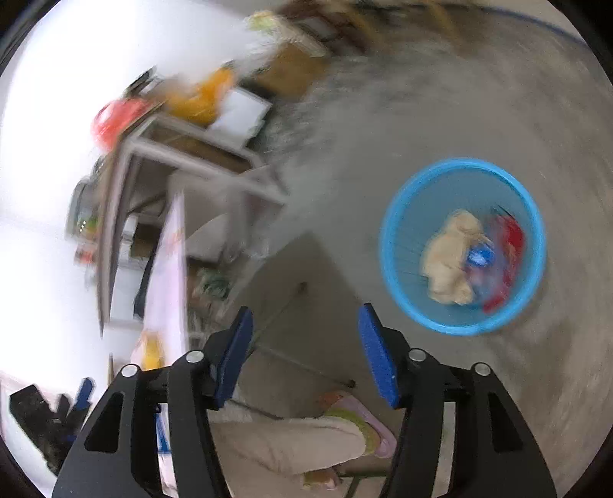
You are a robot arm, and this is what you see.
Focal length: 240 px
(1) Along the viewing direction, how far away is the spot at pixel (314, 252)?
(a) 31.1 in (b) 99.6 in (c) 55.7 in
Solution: a
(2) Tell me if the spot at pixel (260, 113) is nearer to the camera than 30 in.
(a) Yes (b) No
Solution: b
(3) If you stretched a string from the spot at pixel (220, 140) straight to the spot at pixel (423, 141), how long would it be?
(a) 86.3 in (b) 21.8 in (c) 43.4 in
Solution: c
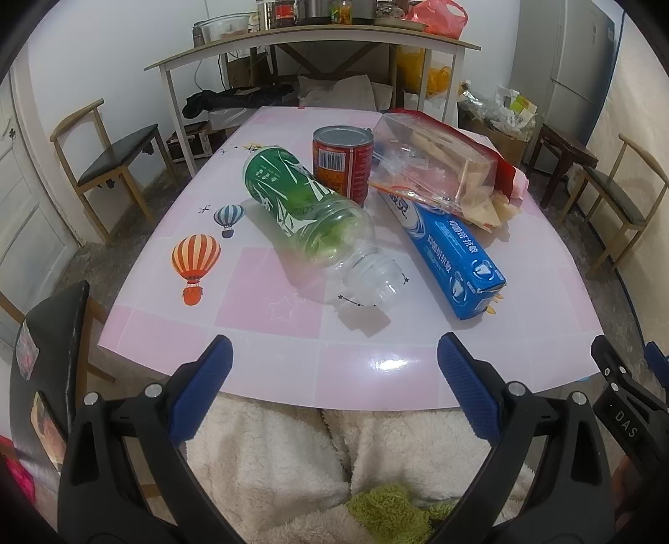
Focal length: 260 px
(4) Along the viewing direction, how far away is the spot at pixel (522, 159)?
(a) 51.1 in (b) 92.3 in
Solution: a
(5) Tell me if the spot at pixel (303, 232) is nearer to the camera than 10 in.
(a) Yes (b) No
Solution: a
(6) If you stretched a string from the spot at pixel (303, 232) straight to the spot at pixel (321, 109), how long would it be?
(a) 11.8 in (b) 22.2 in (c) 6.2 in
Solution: b
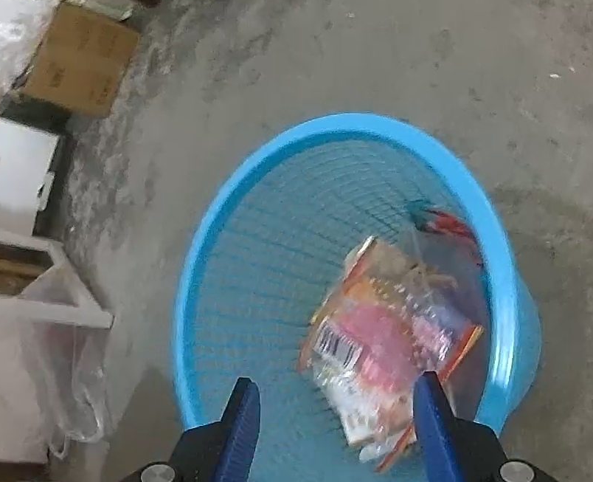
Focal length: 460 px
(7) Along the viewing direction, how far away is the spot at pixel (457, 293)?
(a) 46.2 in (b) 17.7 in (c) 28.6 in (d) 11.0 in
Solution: d
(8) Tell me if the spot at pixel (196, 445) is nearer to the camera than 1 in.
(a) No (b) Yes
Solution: a
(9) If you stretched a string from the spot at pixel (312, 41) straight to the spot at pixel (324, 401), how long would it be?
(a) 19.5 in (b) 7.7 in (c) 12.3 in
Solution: a
